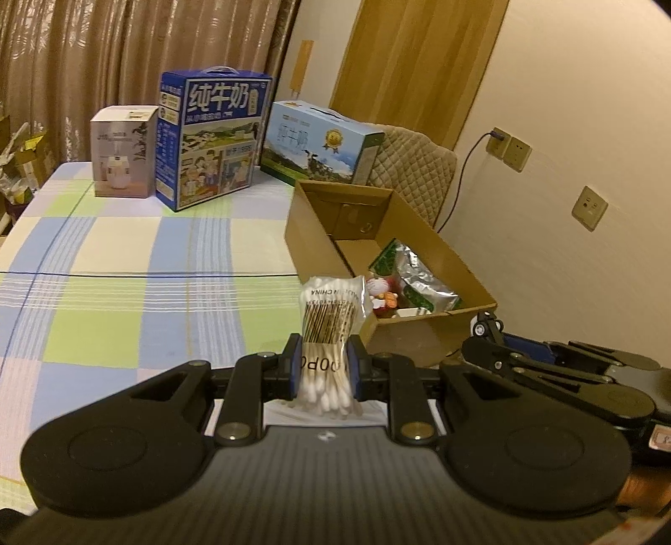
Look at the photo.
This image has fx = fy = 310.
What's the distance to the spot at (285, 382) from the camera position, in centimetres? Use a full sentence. The z-distance from the camera to the spot at (285, 382) is 9.3cm.
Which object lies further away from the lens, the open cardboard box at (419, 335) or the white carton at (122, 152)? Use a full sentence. Of the open cardboard box at (419, 335) and the white carton at (122, 152), the one sitting further away is the white carton.
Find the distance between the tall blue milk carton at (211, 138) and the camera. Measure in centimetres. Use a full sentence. The camera sees the tall blue milk carton at (211, 138) at a depth of 56.0cm.
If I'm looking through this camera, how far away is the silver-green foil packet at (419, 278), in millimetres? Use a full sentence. The silver-green foil packet at (419, 278) has a depth from the camera of 511mm.
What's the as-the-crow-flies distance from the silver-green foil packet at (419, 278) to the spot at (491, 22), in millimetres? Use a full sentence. The real-world distance between the silver-green foil packet at (419, 278) and the spot at (491, 22) is approximately 962mm.
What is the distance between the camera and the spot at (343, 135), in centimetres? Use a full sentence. Looking through the camera, the spot at (343, 135) is about 67.8cm away.
